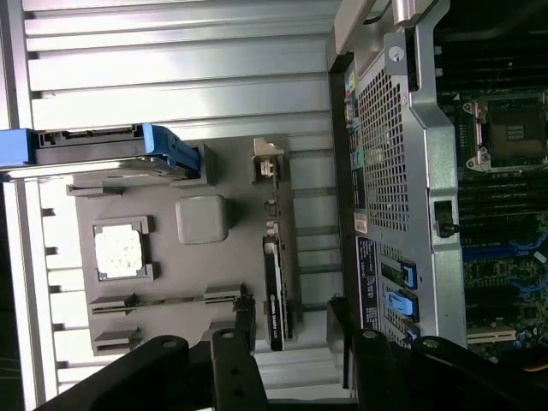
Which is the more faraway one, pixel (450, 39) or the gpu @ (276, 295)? pixel (450, 39)
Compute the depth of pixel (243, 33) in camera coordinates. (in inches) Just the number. 13.5
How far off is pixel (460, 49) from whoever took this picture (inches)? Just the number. 12.9
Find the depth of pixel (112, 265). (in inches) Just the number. 12.7
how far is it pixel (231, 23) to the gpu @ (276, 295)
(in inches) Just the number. 10.7
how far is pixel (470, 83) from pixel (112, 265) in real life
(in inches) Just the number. 15.4
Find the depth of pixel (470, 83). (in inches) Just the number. 12.9
